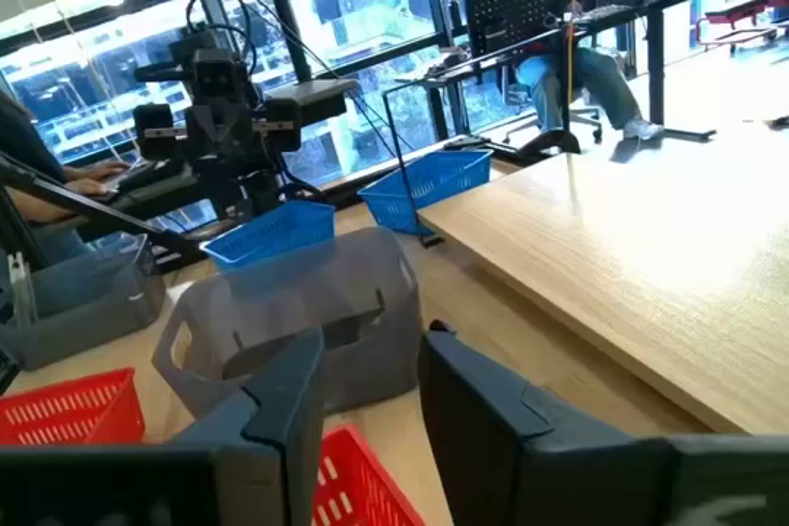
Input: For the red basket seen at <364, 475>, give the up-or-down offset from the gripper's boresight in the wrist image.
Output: Offset is 12.4 centimeters down.
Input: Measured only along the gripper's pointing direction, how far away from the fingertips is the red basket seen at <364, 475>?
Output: 8.6 centimeters in the pointing direction.
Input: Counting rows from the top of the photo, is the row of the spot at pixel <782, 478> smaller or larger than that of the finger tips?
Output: The row number is larger for the spot at pixel <782, 478>.
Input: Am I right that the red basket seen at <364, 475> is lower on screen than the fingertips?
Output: Yes.
